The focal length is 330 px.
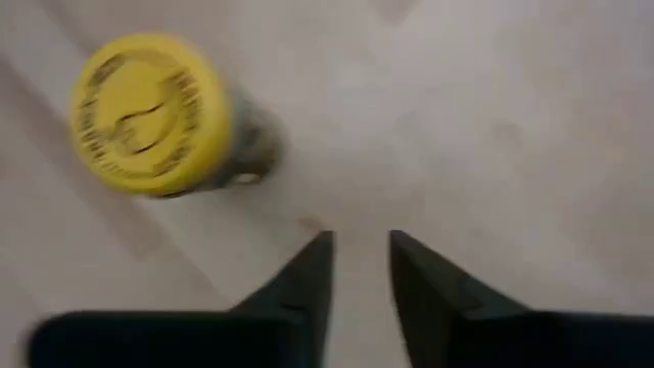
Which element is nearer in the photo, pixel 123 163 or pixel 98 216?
pixel 123 163

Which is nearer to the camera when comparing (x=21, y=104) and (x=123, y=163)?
(x=123, y=163)

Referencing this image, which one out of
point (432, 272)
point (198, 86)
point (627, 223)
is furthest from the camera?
point (627, 223)

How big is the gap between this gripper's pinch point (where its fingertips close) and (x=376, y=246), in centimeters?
10.0

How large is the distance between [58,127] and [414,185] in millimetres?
226

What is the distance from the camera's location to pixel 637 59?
19.5cm

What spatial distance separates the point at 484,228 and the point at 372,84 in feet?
0.37

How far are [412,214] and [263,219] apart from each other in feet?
0.30

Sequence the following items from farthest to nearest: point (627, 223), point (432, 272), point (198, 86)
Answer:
point (627, 223) > point (198, 86) > point (432, 272)

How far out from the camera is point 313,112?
0.20 metres

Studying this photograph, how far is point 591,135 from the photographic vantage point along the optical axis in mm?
198

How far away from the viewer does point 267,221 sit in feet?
0.68

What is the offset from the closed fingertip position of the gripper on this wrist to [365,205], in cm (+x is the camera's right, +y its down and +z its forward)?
(1.2, -0.5, 9.5)

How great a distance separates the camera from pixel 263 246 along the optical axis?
0.21m

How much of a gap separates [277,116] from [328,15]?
68 millimetres

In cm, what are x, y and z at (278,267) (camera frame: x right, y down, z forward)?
(-3.1, 5.2, 20.7)

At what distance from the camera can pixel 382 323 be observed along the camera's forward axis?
0.678ft

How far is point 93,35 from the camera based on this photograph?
204 millimetres

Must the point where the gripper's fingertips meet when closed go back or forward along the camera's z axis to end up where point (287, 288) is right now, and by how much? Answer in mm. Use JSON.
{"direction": "back", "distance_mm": 43}

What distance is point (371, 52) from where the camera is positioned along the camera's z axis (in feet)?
0.66

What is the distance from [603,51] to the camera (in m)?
0.20

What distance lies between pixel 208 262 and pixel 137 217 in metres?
0.05

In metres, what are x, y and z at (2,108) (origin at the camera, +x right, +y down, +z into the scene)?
(-0.205, -0.048, 0.207)

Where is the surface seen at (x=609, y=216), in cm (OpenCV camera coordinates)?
(17.2, 1.9, 20.0)

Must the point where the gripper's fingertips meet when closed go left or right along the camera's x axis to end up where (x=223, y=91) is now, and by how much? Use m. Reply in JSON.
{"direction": "left", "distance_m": 0.042}

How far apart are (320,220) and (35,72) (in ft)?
0.66
